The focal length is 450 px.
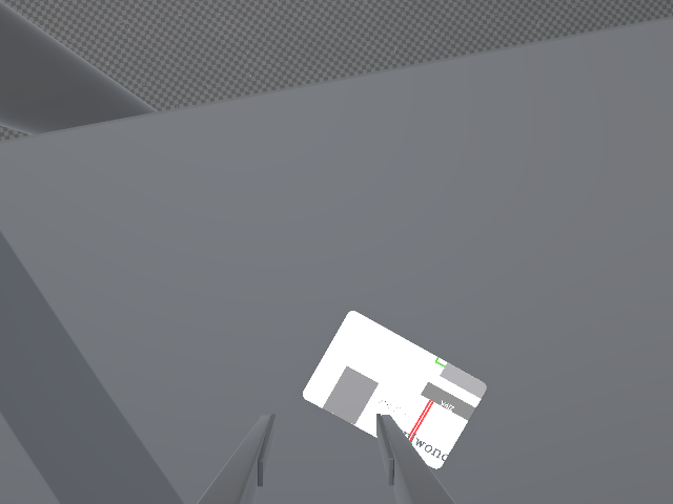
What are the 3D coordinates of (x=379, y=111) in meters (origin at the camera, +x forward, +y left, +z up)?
(0.230, -0.022, 0.073)

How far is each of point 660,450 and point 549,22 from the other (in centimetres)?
82.8

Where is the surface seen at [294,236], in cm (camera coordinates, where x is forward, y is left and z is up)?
(23.2, 2.2, 0.8)

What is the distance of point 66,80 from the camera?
37.9 cm

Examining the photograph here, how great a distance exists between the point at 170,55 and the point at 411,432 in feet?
2.652

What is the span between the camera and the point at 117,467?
0.236 metres

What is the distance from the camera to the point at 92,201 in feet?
0.746

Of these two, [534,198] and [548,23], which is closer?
[534,198]

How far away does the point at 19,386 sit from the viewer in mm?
232

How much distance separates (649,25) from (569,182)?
9.1cm

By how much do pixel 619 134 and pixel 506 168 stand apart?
0.207 feet

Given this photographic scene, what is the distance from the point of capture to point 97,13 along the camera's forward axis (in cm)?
80.3

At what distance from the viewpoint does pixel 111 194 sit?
227 mm

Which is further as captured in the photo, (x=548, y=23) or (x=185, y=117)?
(x=548, y=23)

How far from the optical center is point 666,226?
240 millimetres

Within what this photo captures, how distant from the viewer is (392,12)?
0.823 meters
